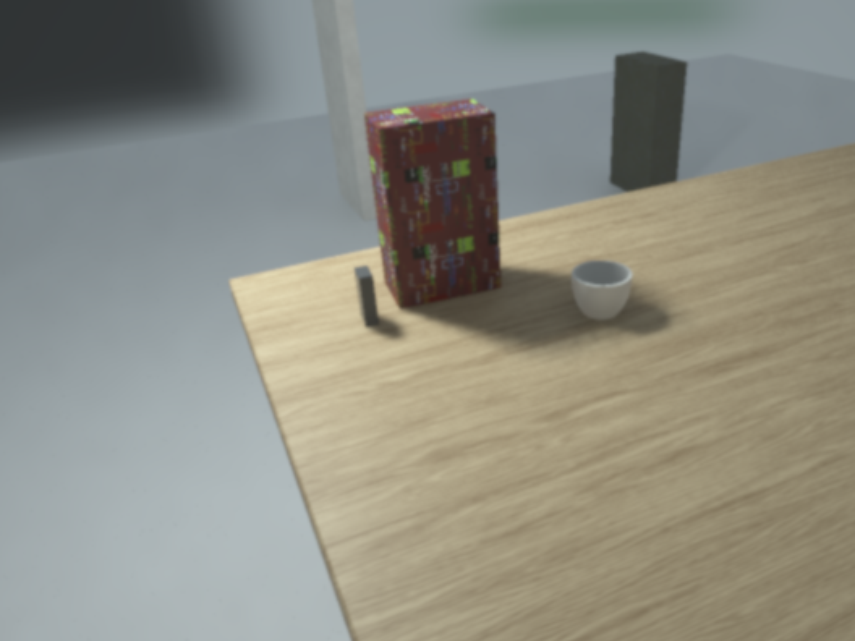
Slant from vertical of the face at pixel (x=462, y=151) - 0 deg
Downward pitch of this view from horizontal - 30 deg
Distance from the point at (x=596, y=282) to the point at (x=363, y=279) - 266mm
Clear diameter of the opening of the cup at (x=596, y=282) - 59mm
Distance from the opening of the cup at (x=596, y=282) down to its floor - 45mm
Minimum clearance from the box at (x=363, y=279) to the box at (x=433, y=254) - 30mm
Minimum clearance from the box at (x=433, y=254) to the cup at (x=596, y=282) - 96mm
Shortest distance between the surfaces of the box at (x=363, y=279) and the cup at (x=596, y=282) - 218mm
